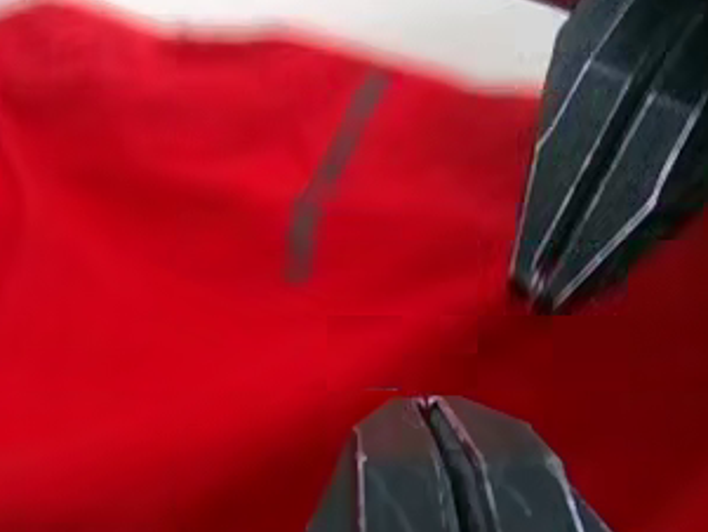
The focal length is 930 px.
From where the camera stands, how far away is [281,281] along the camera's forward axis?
19.8cm

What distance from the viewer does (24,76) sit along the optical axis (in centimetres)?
25.0

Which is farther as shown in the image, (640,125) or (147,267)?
(147,267)

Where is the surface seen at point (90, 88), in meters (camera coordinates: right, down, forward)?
(-0.068, -0.045, 0.240)

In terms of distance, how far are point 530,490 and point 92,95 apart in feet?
0.64

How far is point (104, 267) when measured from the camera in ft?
0.67

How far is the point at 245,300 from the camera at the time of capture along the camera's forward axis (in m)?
0.20

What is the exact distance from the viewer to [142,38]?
262mm

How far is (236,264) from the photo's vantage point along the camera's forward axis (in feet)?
0.67

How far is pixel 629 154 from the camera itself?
0.13m

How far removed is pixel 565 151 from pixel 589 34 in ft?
0.07

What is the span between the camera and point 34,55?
0.841 ft

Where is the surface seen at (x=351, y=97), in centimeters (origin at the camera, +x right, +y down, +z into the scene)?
(-0.1, -4.2, 23.9)

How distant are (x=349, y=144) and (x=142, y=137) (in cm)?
5.1

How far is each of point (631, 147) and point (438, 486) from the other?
0.07m

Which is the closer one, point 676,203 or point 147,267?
point 676,203

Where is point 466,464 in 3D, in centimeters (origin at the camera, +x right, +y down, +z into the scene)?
(0.9, 1.6, 7.4)

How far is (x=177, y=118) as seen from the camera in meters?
0.23

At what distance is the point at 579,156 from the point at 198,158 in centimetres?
11.8
